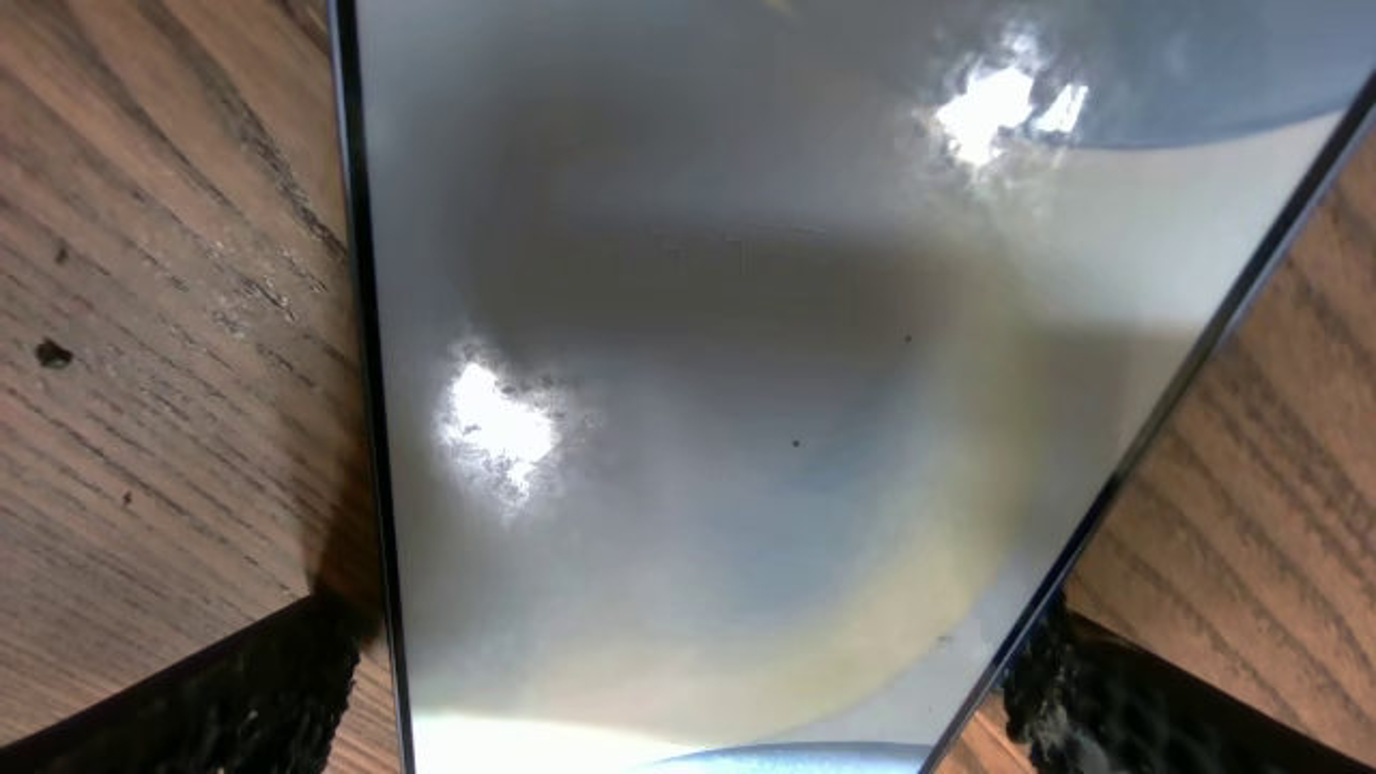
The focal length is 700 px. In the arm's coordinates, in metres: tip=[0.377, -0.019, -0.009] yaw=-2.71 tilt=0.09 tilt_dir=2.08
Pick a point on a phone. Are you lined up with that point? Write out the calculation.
Phone: pixel (813, 259)
Spot straight below the gripper: (682, 635)
Error right in the image ≈ 0.012 m
Error up in the image ≈ 0.055 m
Image right, in the arm's axes = (cos(yaw), sin(yaw)) = (cos(-2.71), sin(-2.71)) = (-0.908, -0.418)
Image up, in the arm's axes = (-sin(yaw), cos(yaw)) = (0.418, -0.908)
Move = error right · image right + error up · image up = 0.012 · (-0.908, -0.418) + 0.055 · (0.418, -0.908) = (0.012, -0.055) m
Goal = tip + move = (0.377, -0.019) + (0.012, -0.055) = (0.389, -0.074) m
Length of the move = √(0.012² + (-0.055)²) = 0.056 m
Lined up (within 0.02 m)? 0.056 ≥ 0.02, so no
